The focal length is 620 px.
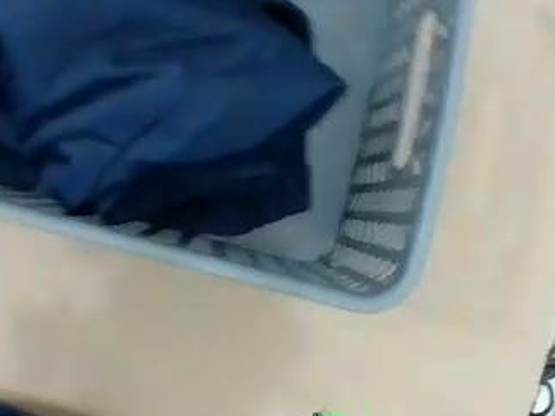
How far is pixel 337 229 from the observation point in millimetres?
382

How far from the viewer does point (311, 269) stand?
1.106 feet

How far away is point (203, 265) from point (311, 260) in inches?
5.64

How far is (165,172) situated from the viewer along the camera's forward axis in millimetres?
263

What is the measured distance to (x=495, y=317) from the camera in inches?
15.63

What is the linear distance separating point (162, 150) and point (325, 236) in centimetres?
16.0

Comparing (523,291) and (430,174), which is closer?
(430,174)

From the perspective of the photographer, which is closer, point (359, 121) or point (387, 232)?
point (387, 232)

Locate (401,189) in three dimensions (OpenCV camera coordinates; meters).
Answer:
(0.060, -0.009, 0.296)

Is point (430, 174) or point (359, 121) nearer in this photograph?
point (430, 174)

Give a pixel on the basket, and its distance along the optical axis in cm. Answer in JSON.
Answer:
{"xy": [428, 93], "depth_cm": 28.7}

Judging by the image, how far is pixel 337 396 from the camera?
1.250 feet

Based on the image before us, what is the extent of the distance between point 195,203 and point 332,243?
95 millimetres

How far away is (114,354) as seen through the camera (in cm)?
36.2

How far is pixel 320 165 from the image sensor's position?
1.258 feet

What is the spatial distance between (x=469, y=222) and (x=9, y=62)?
29.1cm

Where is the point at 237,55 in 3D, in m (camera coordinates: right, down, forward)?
(-0.015, -0.063, 0.254)

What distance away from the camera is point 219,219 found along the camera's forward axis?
1.123 ft
